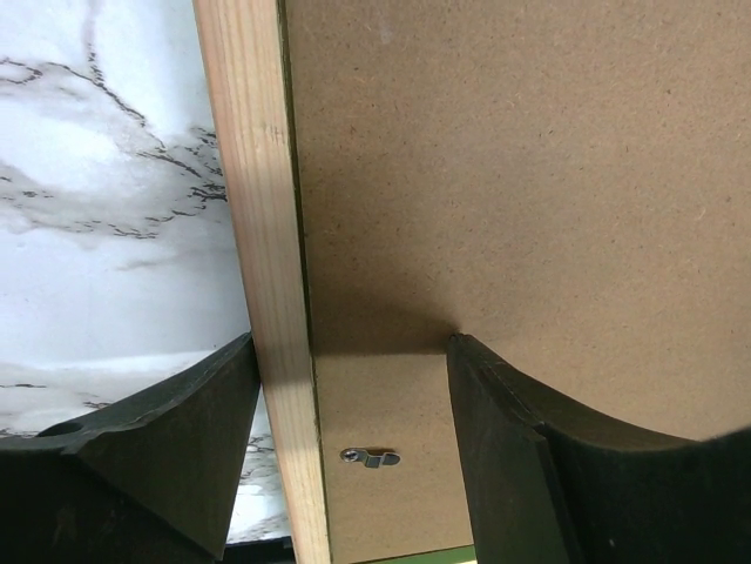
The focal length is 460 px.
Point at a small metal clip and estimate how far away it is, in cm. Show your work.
Position in the image: (373, 458)
Edge pixels: (340, 456), (399, 461)
Span in pixels = √((399 - 340)² + (461 - 456)²) = 59 px
True span ≈ 2.5 cm
Depth = focal length × true span / span in pixels = 460 × 2.5 / 59 = 19.5 cm
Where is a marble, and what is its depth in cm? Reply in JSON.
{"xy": [121, 284], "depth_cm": 13.4}
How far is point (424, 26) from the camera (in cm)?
10.4
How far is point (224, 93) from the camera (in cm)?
9.5
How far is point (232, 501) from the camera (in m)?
0.117
